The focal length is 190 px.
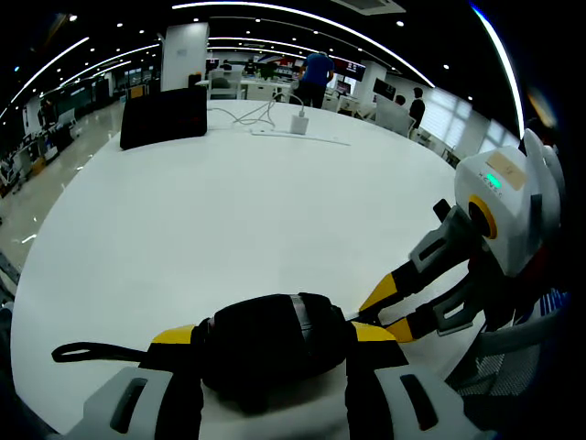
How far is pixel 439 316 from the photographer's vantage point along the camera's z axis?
0.101 m

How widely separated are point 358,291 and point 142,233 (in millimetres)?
250

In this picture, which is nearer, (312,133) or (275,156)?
(275,156)

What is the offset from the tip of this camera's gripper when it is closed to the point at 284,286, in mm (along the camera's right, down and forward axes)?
(-2, -8, 62)

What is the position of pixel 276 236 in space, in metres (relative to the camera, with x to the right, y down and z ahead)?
(-0.007, 0.005, 0.219)

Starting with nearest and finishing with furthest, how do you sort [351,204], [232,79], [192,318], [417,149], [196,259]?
[192,318] < [196,259] < [351,204] < [417,149] < [232,79]

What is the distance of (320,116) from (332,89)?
306.3 centimetres

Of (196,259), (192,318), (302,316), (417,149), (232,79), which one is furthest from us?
(232,79)

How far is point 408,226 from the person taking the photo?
0.287 m

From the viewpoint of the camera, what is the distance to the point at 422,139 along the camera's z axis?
3.712 m

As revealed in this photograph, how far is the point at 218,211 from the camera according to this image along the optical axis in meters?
0.231

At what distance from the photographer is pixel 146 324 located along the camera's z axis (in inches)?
4.85

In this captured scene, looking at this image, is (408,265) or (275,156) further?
(275,156)

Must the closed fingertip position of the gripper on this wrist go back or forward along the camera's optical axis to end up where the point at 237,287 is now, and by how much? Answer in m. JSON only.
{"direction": "forward", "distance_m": 0.053}

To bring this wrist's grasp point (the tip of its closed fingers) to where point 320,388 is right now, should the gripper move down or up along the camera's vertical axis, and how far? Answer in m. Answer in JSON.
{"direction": "down", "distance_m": 0.065}

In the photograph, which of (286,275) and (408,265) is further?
(286,275)

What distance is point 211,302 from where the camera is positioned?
0.153 metres

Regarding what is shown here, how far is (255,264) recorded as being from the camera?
189mm

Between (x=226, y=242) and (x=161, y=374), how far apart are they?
158 mm

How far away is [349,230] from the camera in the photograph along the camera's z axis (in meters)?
0.248

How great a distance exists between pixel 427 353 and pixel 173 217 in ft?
1.101

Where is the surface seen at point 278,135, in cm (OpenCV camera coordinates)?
(-0.9, -25.1, 46.1)

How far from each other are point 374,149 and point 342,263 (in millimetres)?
540

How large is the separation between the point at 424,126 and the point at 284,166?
237.09 inches

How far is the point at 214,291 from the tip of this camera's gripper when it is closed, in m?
0.079

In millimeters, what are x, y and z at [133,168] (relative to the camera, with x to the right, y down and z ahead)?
(-278, -119, 271)

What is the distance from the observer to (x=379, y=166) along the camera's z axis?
0.457m
